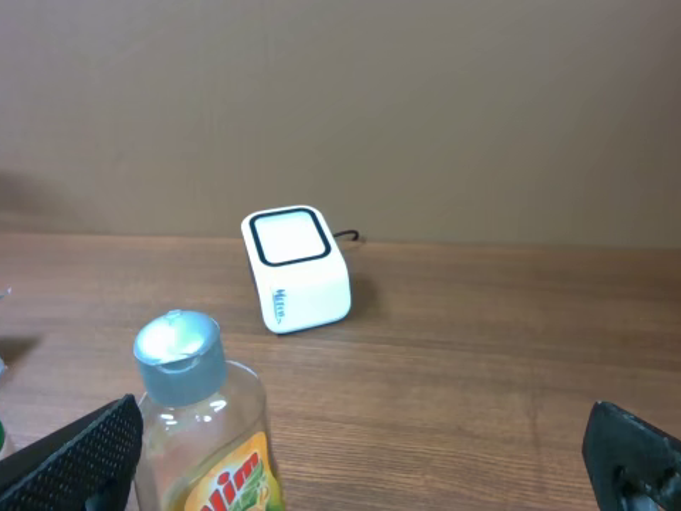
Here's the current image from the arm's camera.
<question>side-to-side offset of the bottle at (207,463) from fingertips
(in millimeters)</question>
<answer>61mm left.</answer>
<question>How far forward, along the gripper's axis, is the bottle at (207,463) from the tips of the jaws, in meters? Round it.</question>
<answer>Around 0.06m.</answer>
